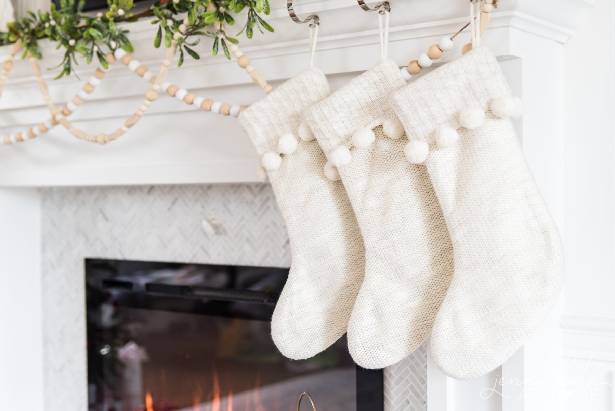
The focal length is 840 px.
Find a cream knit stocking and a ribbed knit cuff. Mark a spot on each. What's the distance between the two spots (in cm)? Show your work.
Cream knit stocking: at (482, 213), depth ≈ 124.4 cm
Ribbed knit cuff: at (448, 94), depth ≈ 127.6 cm
Difference in the image plane ≈ 18.5 cm
Depth difference = 127.6 - 124.4 = 3.2 cm
Straight-line distance = √(difference in the image plane² + depth difference²) = √(18.5² + 3.2²) = 18.8 cm
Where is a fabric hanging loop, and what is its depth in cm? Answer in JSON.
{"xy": [383, 33], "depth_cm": 142.1}
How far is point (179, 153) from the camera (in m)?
1.770
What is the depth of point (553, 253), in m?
1.220
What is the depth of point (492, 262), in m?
1.237
